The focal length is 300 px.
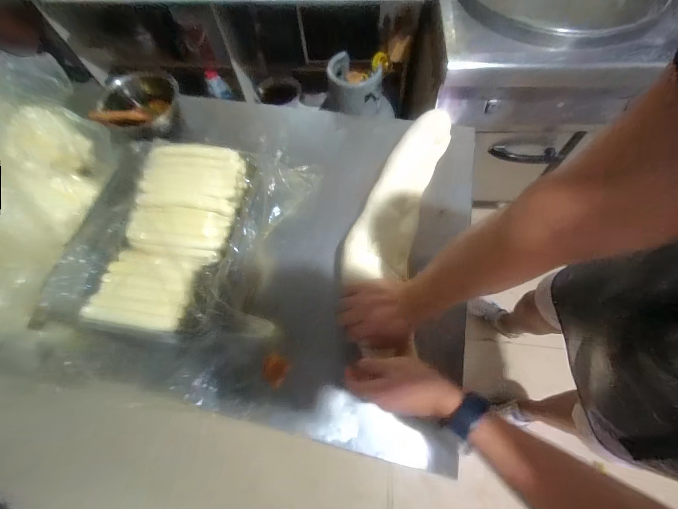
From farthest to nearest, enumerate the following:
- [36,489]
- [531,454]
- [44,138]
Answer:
[36,489], [44,138], [531,454]

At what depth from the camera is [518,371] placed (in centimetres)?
117.7

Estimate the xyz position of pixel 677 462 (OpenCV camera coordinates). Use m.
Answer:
(0.465, 0.286, 0.408)

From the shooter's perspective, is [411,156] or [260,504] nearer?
[411,156]

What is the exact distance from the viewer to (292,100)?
1614 millimetres

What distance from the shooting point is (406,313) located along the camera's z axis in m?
0.45

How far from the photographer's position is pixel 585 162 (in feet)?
0.71

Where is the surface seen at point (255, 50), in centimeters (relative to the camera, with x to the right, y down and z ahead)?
(-37.5, -91.7, 133.6)

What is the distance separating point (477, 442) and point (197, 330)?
40.5cm

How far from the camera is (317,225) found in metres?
0.64

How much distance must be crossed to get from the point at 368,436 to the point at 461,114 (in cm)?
92.1

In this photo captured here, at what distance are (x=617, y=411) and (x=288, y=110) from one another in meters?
0.87

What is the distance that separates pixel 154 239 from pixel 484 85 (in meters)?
0.92

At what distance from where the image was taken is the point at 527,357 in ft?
3.87

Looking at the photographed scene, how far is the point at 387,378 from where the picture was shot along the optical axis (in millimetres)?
391

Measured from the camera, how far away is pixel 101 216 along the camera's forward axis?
0.55 metres

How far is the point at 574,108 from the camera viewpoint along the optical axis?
0.89 m

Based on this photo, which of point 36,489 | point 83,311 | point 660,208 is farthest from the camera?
point 36,489

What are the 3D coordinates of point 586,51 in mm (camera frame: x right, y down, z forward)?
(664, -546, 797)

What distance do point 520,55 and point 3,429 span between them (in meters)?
2.25

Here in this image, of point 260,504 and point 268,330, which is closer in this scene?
point 268,330

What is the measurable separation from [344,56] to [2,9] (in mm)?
1485

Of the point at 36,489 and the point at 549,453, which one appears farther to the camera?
the point at 36,489
